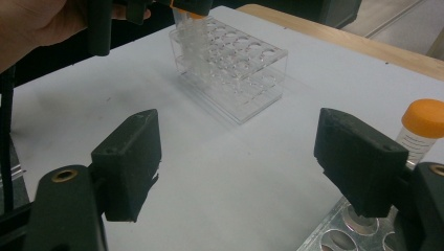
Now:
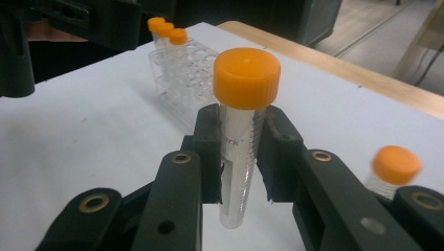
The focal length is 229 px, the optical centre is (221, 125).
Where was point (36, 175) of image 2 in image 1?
[66, 147]
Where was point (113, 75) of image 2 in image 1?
[135, 58]
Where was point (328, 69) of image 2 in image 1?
[352, 48]
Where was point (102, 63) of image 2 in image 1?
[123, 47]
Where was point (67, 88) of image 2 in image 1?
[92, 70]
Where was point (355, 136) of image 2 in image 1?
[382, 112]
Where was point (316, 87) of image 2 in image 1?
[340, 64]
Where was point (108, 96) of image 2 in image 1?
[130, 77]
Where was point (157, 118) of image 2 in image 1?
[178, 96]
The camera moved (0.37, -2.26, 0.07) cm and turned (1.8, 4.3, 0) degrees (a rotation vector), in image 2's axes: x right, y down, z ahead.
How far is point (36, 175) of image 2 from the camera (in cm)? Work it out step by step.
Same point in image 1: (66, 147)
Lens distortion: small
With the camera's turn undone = (66, 147) rotated by (-1.8, -4.3, 0) degrees = (39, 156)
Parallax in y = 156 - 175 = -19 px
Pixels from centre = 156 - 125 = 31 px
Depth = (focal length * move down - pixels from centre * move ahead) / parallax = (229 * (-2.26) - 31 * 0.07) / (-19) = (-517.54 - 2.17) / (-19) = -519.71 / (-19) = 27.4 cm
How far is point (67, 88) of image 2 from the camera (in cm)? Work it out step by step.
Same point in image 1: (92, 70)
Lens distortion: small
With the camera's turn undone = (92, 70) rotated by (-1.8, -4.3, 0) degrees = (69, 75)
Parallax in y = 75 - 88 = -13 px
Pixels from centre = 75 - 125 = -50 px
Depth = (focal length * move down - pixels from centre * move ahead) / parallax = (229 * (-2.26) - (-50) * 0.07) / (-13) = (-517.54 - (-3.5)) / (-13) = -514.04 / (-13) = 39.5 cm
